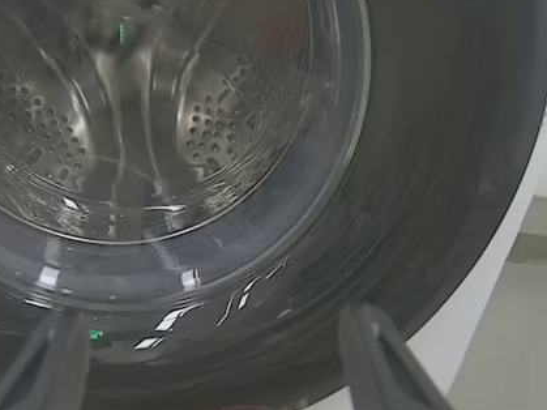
camera-to-surface at [507, 362] distance (cm)	112
measured depth of the surface at [474, 252] (cm)	41
point-to-point distance the surface at [410, 225]–the surface at [13, 255] (cm)	27
the surface at [474, 252] → the surface at [437, 85] length (cm)	11
